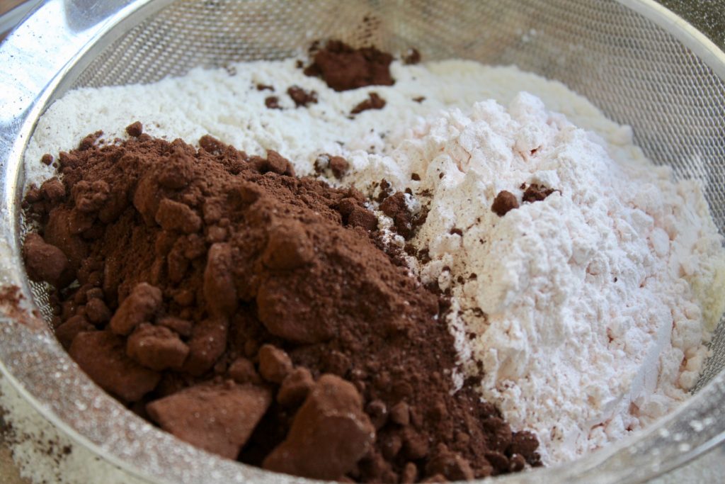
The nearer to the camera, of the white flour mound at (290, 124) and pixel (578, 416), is pixel (578, 416).
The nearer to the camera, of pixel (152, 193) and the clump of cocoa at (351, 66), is pixel (152, 193).
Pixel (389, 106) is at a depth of 28.5 centimeters.
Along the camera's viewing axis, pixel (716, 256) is 25.4 centimeters out.
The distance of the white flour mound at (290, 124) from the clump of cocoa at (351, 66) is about 3.2 centimeters.
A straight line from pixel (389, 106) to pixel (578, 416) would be 10.5 centimeters long.
